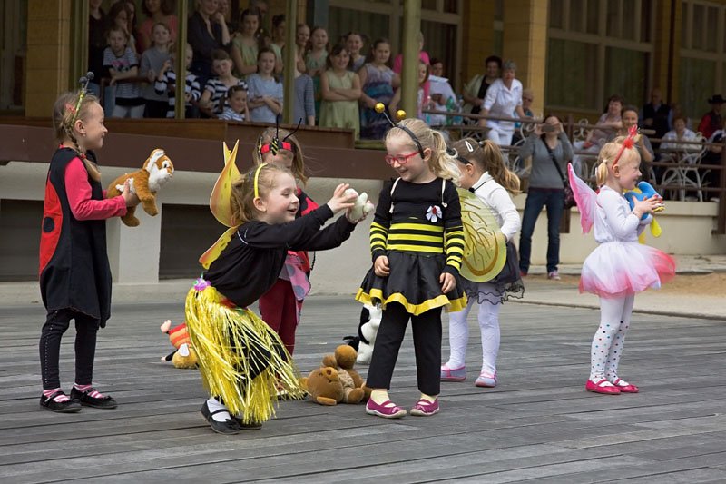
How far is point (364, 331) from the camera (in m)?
14.48
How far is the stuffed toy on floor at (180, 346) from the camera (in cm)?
1400.2
